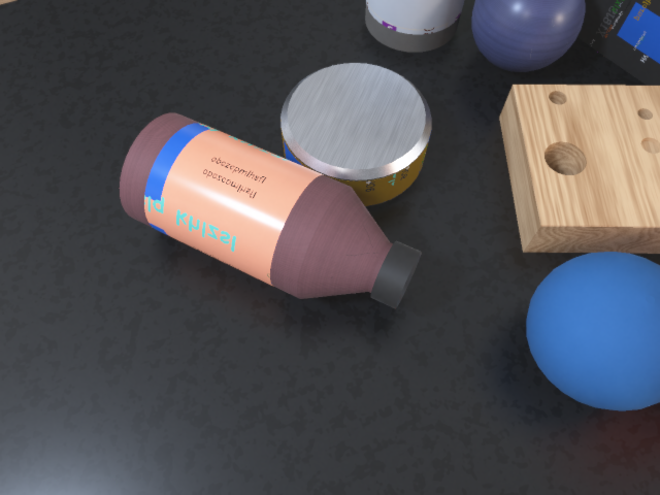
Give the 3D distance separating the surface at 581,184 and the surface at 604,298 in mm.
91 mm
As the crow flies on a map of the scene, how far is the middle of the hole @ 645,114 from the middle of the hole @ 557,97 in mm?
49 mm
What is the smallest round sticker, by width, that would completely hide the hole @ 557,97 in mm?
11 mm
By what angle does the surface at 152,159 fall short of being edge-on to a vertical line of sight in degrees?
69°
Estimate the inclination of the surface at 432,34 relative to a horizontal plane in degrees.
89°
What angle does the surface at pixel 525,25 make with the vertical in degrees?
27°
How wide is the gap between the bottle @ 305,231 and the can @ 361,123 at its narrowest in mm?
6 mm
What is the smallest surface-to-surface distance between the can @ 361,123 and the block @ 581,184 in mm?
50 mm
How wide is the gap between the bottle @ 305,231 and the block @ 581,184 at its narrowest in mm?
65 mm
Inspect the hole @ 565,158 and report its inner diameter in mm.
23 mm
